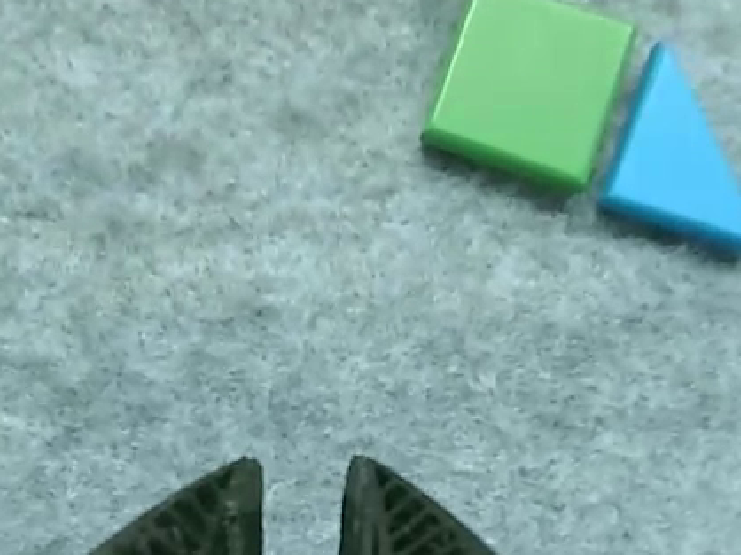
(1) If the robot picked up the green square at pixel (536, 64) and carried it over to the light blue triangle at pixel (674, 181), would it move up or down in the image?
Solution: down
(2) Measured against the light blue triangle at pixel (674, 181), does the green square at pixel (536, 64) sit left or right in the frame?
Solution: left
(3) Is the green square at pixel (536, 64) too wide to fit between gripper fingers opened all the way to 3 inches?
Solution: nope
